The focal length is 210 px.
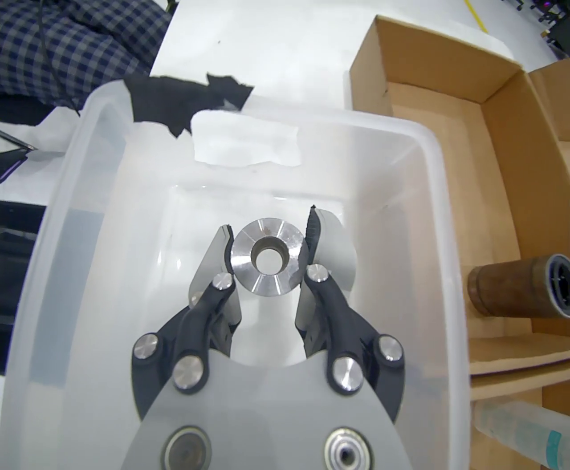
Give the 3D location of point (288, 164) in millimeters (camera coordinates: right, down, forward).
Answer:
(9, -49, 162)

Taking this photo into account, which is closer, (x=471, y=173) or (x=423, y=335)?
(x=423, y=335)

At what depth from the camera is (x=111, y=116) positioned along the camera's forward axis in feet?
0.36

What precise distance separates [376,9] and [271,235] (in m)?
0.45

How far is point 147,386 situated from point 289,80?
0.30 metres

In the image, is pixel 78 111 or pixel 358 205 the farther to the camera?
pixel 78 111

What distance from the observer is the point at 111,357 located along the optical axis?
0.16 metres

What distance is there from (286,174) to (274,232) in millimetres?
80

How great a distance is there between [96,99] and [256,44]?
0.808ft

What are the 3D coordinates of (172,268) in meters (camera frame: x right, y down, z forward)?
(-0.089, 0.034, 0.182)

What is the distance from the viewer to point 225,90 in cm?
10.9

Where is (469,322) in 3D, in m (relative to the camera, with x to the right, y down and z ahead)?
(0.191, 0.092, 0.193)

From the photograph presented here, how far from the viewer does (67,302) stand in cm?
9.1

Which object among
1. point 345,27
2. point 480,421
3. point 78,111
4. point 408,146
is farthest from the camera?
point 78,111

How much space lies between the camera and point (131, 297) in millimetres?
171

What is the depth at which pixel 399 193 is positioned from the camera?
0.14m

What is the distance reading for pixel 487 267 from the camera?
196mm

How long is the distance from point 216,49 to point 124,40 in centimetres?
24.8

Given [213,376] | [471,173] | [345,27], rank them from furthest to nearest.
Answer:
1. [345,27]
2. [471,173]
3. [213,376]

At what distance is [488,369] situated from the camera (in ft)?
0.40

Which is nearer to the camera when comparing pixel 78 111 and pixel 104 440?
pixel 104 440

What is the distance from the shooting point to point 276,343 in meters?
0.18

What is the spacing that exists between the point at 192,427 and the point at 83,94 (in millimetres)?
500
